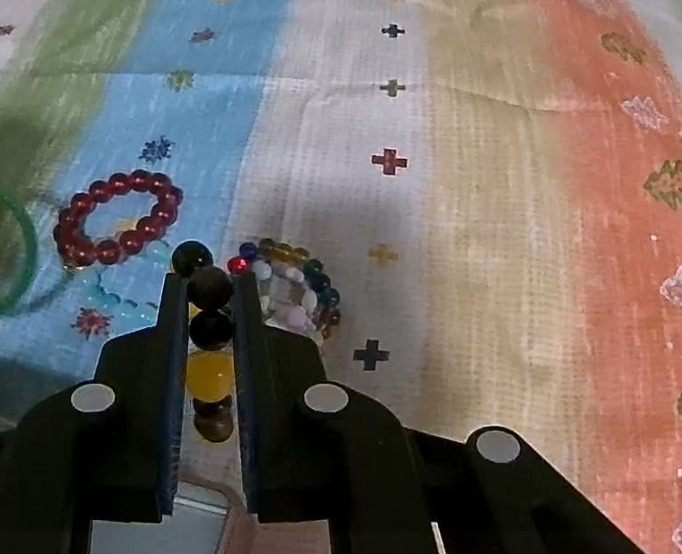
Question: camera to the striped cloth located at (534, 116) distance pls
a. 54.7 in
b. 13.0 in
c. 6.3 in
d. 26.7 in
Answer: b. 13.0 in

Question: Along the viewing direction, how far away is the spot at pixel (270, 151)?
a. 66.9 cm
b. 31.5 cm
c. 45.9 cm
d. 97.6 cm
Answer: b. 31.5 cm

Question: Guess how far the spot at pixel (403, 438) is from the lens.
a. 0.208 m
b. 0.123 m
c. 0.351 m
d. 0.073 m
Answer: d. 0.073 m

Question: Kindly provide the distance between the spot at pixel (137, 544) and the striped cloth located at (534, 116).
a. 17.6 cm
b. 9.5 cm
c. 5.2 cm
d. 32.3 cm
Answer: d. 32.3 cm

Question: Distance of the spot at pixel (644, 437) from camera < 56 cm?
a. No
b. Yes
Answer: b. Yes

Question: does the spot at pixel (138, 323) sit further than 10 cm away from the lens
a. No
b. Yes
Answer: b. Yes

